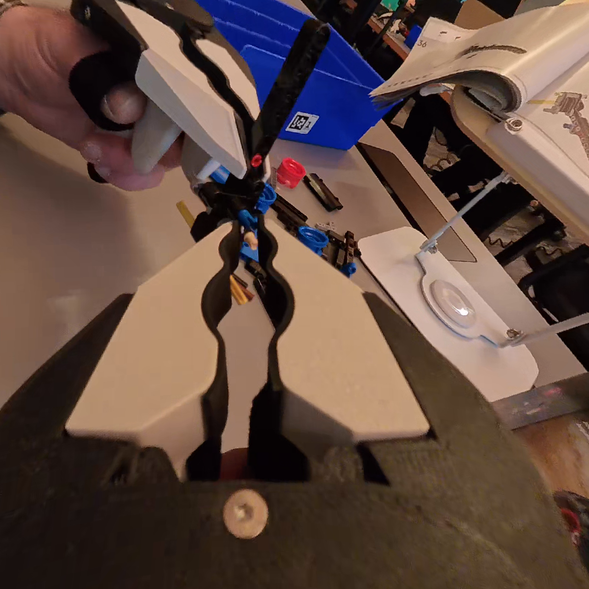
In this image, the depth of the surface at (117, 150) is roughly 8 in.
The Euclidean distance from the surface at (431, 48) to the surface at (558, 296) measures 48 in.
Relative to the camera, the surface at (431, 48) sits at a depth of 16 in.
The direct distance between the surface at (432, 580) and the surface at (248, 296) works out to 10 in.
